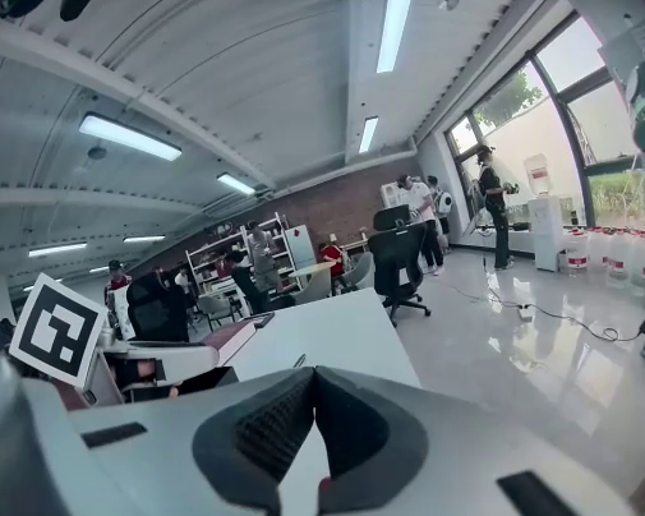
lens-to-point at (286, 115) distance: 240 centimetres
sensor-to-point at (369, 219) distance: 465 centimetres
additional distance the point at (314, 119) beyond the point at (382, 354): 237 centimetres
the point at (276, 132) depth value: 272 centimetres
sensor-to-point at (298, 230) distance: 440 centimetres
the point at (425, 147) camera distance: 399 centimetres
